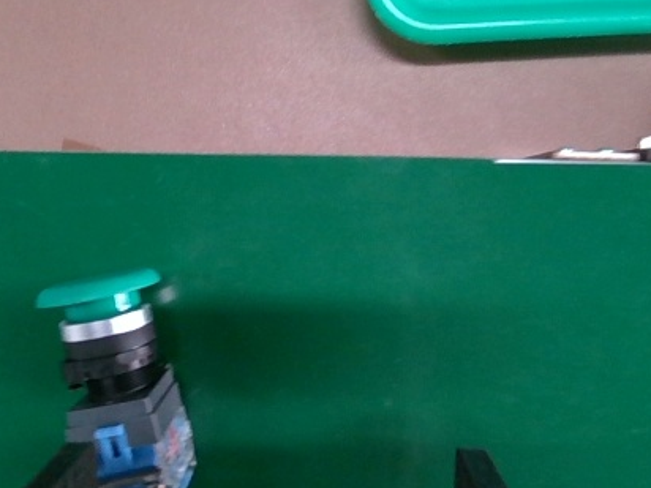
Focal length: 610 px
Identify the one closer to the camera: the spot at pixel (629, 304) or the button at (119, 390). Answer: The button at (119, 390)
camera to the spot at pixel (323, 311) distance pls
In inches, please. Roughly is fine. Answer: About 9 inches
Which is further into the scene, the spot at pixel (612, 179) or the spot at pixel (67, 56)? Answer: The spot at pixel (67, 56)
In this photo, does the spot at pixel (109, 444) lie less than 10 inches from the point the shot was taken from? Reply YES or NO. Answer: YES
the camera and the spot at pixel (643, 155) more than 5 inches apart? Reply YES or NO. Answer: YES
